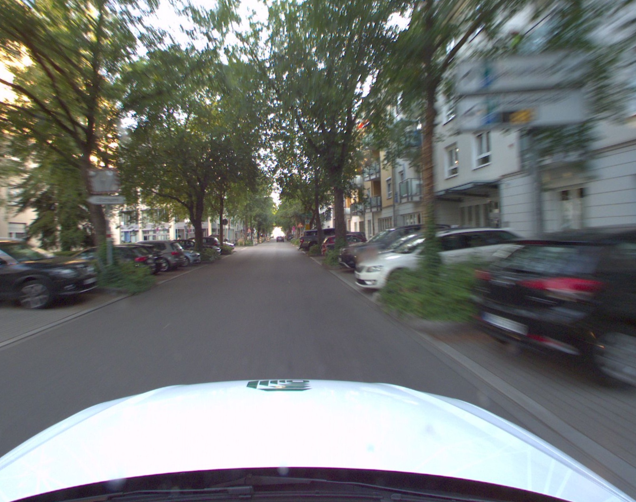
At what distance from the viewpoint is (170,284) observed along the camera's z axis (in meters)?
13.0

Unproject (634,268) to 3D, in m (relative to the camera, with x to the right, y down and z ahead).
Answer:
(2.96, 0.16, 4.05)

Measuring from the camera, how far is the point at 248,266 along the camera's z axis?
19.7 m

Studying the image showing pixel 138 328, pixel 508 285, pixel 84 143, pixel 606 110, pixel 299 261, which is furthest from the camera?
pixel 299 261

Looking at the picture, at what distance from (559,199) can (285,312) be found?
10.4 metres

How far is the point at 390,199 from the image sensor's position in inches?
1215

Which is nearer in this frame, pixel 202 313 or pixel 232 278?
pixel 202 313

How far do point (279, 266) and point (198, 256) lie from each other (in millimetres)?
5777

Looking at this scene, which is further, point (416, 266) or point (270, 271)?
point (270, 271)

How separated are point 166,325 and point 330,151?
1285 centimetres

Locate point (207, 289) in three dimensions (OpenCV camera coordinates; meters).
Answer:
(-3.38, 1.14, 11.22)

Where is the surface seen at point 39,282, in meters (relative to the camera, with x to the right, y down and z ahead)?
(-6.61, 0.75, 8.37)

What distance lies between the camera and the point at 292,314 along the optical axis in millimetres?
7466

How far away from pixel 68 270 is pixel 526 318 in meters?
9.41

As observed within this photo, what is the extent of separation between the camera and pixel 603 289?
156 inches

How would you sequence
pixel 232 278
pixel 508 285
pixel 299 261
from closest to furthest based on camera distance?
pixel 508 285 < pixel 232 278 < pixel 299 261

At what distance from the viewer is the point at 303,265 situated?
20327 millimetres

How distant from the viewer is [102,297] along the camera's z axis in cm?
991

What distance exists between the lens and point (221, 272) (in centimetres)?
1729

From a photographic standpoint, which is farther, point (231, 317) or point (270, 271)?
point (270, 271)

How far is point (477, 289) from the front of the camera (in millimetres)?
5615

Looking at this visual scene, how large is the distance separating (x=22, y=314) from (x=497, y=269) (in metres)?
9.20

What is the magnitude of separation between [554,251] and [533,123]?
2.76 meters
